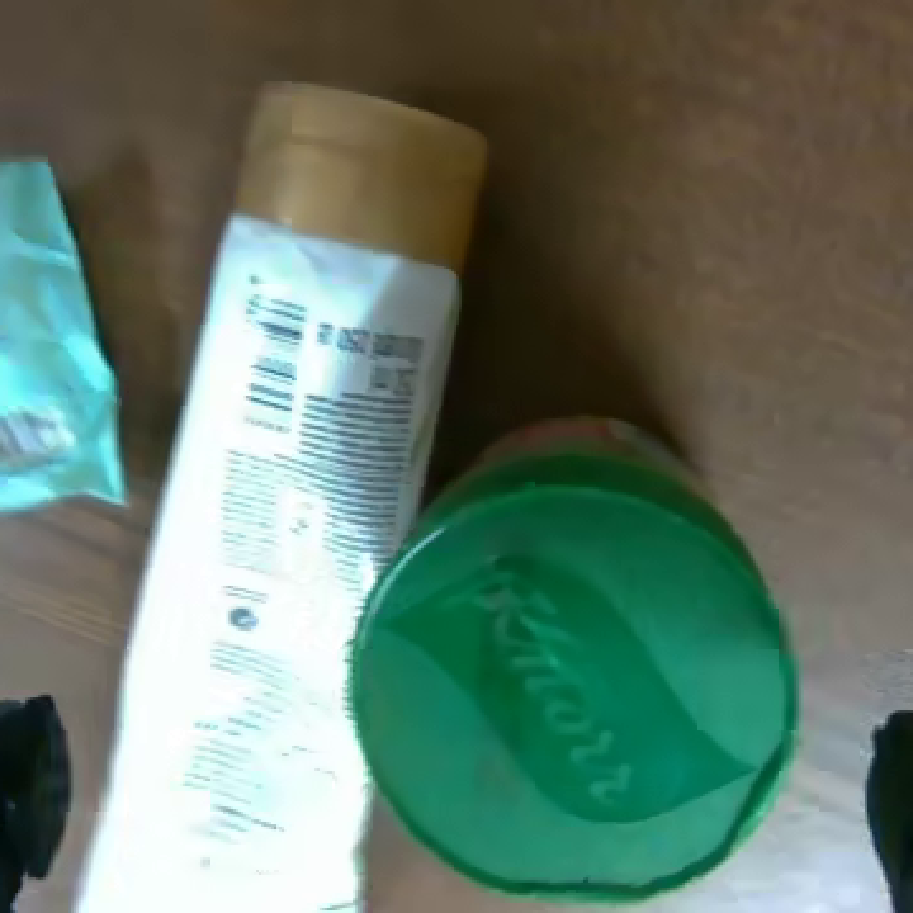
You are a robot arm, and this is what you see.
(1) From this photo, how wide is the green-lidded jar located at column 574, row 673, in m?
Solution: 0.067
